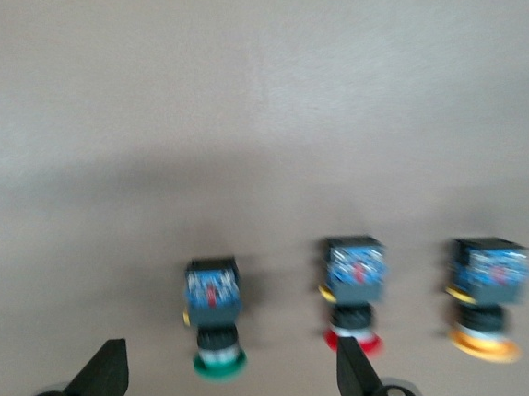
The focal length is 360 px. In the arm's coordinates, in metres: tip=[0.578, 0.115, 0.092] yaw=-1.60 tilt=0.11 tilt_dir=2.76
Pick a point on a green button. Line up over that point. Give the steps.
Green button: pixel (215, 315)
Going straight down, the gripper lands at: (242, 279)
Gap right in the image ≈ -0.017 m
Gap up in the image ≈ -0.019 m
Image right, in the arm's axes = (cos(yaw), sin(yaw)) = (cos(-1.60), sin(-1.60)) = (-0.029, -1.000)
Image up, in the arm's axes = (-sin(yaw), cos(yaw)) = (1.000, -0.029)
Move = gap right × image right + gap up × image up = -0.017 × (-0.029, -1.000) + (-0.019) × (1.000, -0.029) = (-0.019, 0.018) m
New position = tip + move = (0.578, 0.115) + (-0.019, 0.018) = (0.559, 0.133) m
Distance to move = √((-0.019)² + 0.018²) = 0.026 m
Lined up to begin with (within 0.02 m)? 0.026 ≥ 0.02, so no
